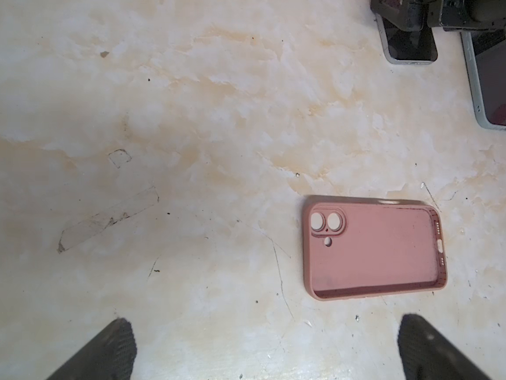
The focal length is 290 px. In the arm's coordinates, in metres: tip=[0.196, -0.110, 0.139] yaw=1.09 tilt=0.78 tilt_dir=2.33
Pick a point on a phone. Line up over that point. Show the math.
Phone: at (407, 47)
Spot straight below the gripper: (205, 292)
Error right in the picture ≈ 0.212 m
Error up in the picture ≈ 0.234 m
Picture right, in the arm's axes = (cos(yaw), sin(yaw)) = (cos(1.09), sin(1.09)) = (0.462, 0.887)
Picture up, in the arm's axes = (-sin(yaw), cos(yaw)) = (-0.887, 0.462)
Move = error right × picture right + error up × picture up = 0.212 × (0.462, 0.887) + 0.234 × (-0.887, 0.462) = (-0.110, 0.296) m
Target = tip + move = (0.196, -0.110) + (-0.110, 0.296) = (0.086, 0.186) m
Distance to move = √((-0.110)² + 0.296²) = 0.316 m
Lined up already (within 0.02 m)? 0.316 ≥ 0.02, so no
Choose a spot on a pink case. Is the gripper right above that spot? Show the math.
Pink case: at (384, 254)
Spot straight below the gripper: (205, 292)
Error right in the picture ≈ 0.162 m
Error up in the picture ≈ 0.025 m
Picture right, in the arm's axes = (cos(yaw), sin(yaw)) = (cos(1.09), sin(1.09)) = (0.462, 0.887)
Picture up, in the arm's axes = (-sin(yaw), cos(yaw)) = (-0.887, 0.462)
Move = error right × picture right + error up × picture up = 0.162 × (0.462, 0.887) + 0.025 × (-0.887, 0.462) = (0.053, 0.155) m
Target = tip + move = (0.196, -0.110) + (0.053, 0.155) = (0.249, 0.045) m
Distance to move = √(0.053² + 0.155²) = 0.164 m
Lined up (within 0.02 m)? 0.164 ≥ 0.02, so no
